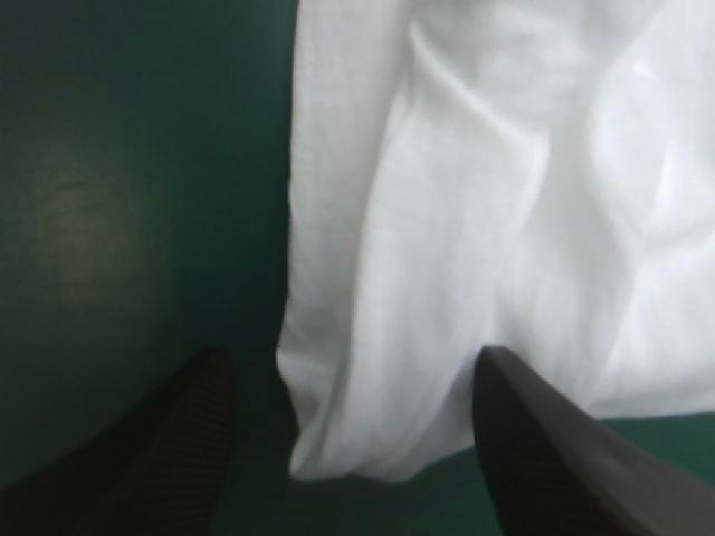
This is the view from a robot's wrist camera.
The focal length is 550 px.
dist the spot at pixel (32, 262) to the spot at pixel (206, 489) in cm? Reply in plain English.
That's roughly 6.9 centimetres.
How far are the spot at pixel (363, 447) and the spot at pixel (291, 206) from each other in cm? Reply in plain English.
~5.7 centimetres
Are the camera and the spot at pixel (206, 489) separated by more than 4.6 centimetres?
Yep.
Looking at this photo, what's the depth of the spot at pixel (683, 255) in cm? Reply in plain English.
Looks like 13.1 centimetres.
